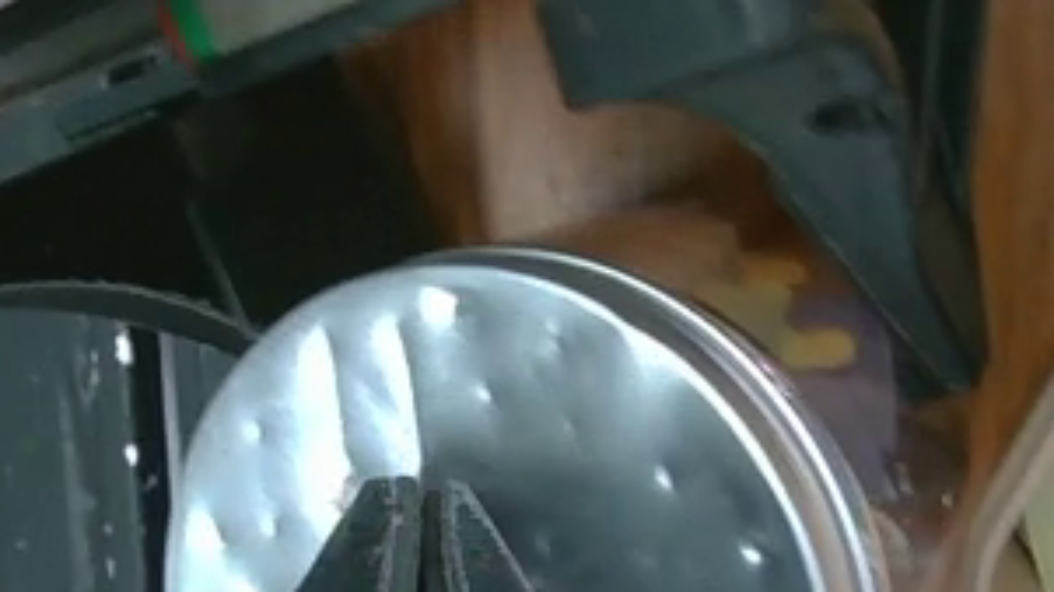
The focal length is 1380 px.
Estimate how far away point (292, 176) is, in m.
0.224
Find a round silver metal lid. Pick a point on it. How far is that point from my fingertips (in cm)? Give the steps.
Where the fingertips would meet: at (424, 510), depth: about 14.9 cm
Round silver metal lid: at (656, 478), depth: about 14.2 cm
Forward = object depth - fingertip depth = 14.2 - 14.9 = -0.7 cm
Right of the fingertips: about 2.4 cm
Down from the fingertips: about -0.4 cm
Distance = sqrt(forward^2 + right^2 + down^2) = sqrt((-0.7)^2 + 2.4^2 + (-0.4)^2) = 2.5 cm
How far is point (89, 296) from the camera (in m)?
0.195
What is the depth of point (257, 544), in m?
0.166
